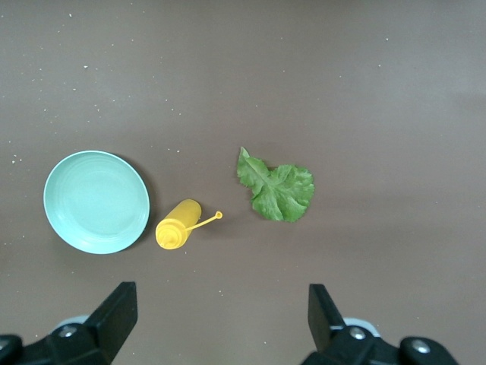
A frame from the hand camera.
end effector lateral offset to the yellow squeeze bottle:
left by 87 mm
gripper lateral delta to the green lettuce leaf:
right by 86 mm
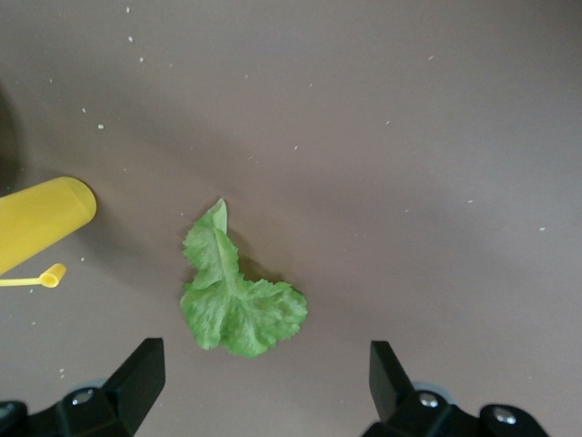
end effector lateral offset to the yellow squeeze bottle near [39, 214]:
left by 181 mm
gripper lateral delta to the lettuce leaf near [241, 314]:
left by 40 mm
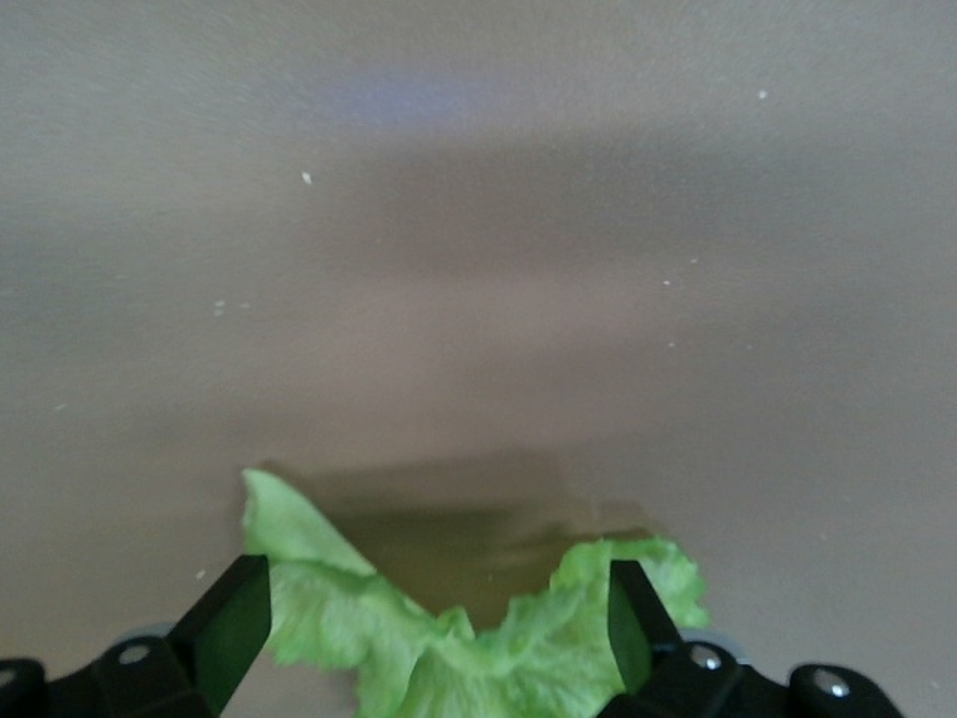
end effector lateral offset to the lettuce:
left by 32 mm
